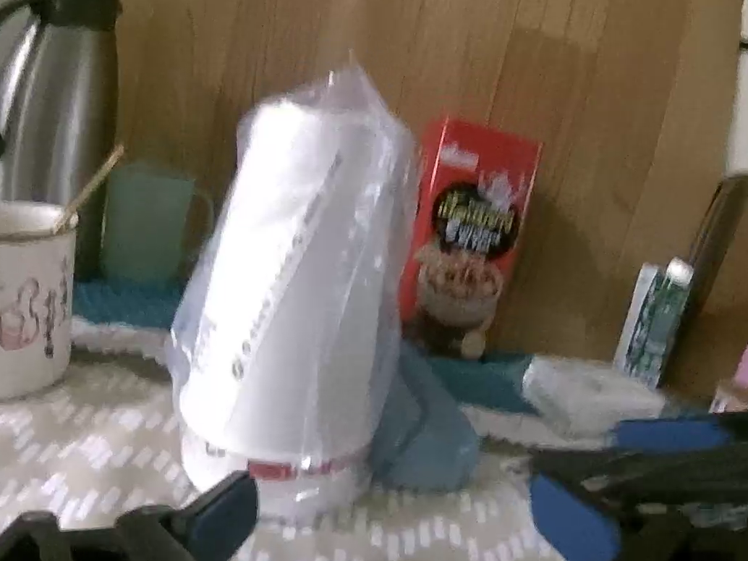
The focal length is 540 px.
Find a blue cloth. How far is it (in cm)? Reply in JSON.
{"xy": [425, 435], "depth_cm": 24.8}
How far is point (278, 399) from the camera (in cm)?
18.0
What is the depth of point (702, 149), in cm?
47.4
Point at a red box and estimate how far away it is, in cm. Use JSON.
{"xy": [476, 233], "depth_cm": 39.6}
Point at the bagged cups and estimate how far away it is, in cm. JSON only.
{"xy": [302, 305], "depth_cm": 17.4}
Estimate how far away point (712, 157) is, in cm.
47.8
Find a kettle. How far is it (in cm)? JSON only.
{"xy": [49, 95], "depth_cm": 31.2}
